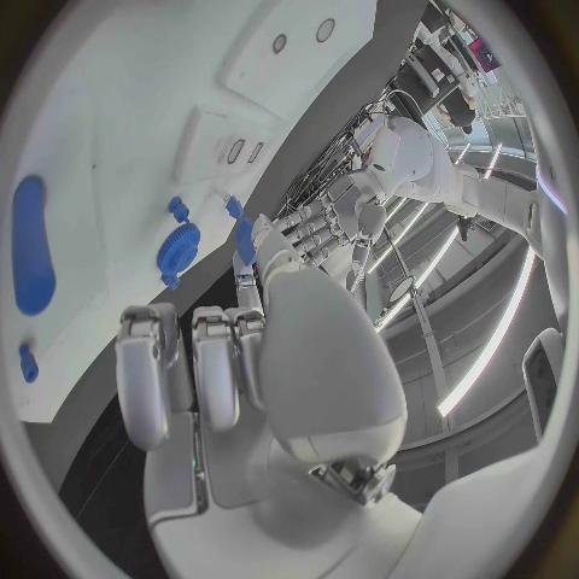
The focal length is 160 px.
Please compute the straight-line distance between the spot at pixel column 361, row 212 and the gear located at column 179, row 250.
Roughly 247 millimeters.
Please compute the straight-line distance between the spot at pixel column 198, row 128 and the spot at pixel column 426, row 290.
Roughly 4137 millimeters.
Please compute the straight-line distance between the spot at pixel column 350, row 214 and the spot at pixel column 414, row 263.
Roughly 4557 millimeters.
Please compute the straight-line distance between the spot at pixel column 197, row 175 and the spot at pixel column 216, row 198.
Roughly 71 millimeters.
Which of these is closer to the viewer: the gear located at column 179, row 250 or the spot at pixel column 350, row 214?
The gear located at column 179, row 250.
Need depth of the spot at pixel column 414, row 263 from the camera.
Roughly 3402 millimeters.
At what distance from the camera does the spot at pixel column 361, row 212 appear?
Roughly 218 millimeters.
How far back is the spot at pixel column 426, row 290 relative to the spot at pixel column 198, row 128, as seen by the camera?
Roughly 2677 millimeters.
